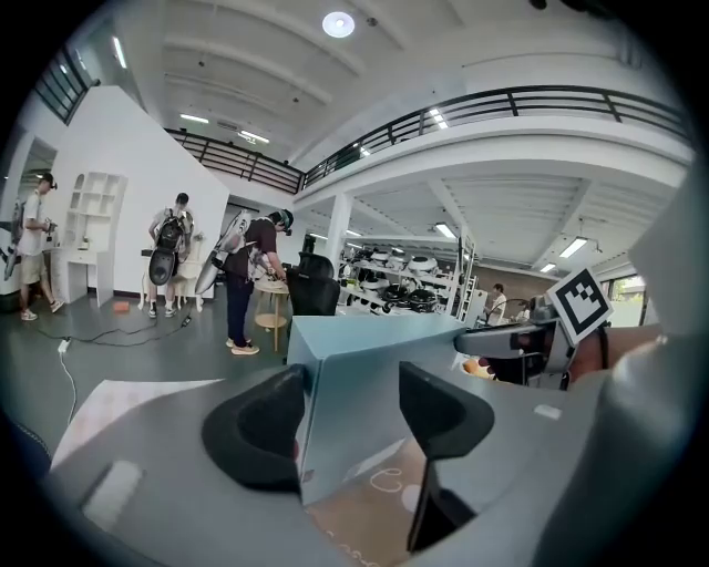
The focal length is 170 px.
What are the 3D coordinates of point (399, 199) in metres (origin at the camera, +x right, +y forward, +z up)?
(0.926, 3.163, 1.683)

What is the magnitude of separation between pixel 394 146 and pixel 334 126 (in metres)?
3.603

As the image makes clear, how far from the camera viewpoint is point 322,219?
18.141ft

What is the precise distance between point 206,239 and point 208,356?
6.440 ft

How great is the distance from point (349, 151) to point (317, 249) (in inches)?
169.39

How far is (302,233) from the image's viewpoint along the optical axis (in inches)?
233.04

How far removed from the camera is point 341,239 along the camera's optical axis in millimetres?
2850

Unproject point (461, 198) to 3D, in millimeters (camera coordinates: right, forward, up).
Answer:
(1830, 2392, 1419)

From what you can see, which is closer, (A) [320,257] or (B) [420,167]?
(A) [320,257]

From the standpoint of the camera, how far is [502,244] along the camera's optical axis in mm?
3635

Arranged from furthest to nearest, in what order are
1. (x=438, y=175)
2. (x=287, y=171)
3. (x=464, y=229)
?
(x=287, y=171)
(x=438, y=175)
(x=464, y=229)

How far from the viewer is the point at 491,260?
5.147 metres

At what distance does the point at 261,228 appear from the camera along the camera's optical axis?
1391mm

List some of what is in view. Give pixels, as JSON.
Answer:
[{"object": "box", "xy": [366, 354]}]

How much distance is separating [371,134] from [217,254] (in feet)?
10.726

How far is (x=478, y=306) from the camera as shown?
17.128 ft

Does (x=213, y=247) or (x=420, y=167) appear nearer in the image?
(x=420, y=167)

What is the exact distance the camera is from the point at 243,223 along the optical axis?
4.180ft
